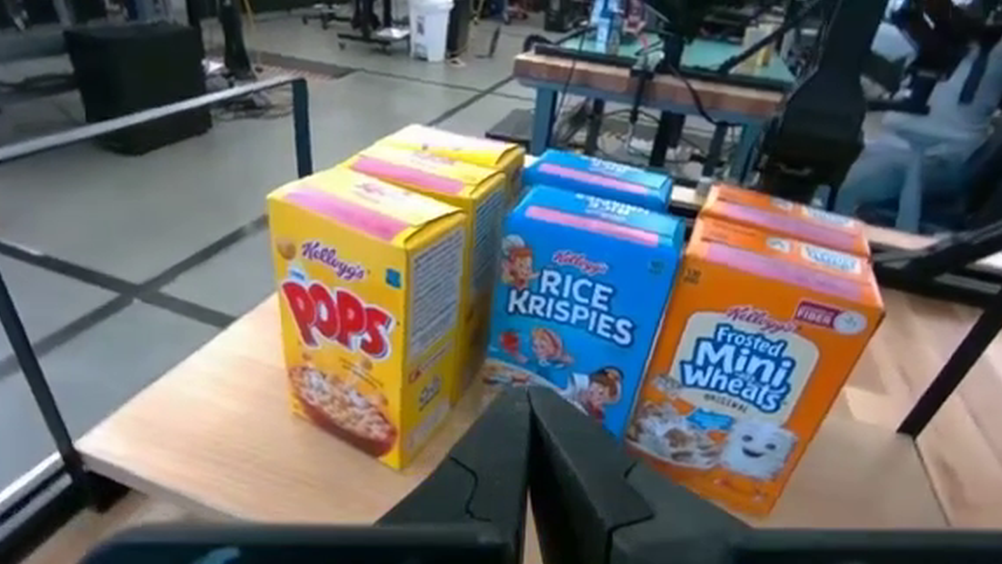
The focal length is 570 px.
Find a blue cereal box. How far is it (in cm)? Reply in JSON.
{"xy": [590, 250], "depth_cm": 22.8}
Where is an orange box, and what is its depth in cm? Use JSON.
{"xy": [777, 308], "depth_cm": 21.3}
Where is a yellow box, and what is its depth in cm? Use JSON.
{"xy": [466, 185], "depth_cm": 25.1}
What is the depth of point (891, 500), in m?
0.284
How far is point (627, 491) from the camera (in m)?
0.066
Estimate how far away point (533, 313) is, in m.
0.253
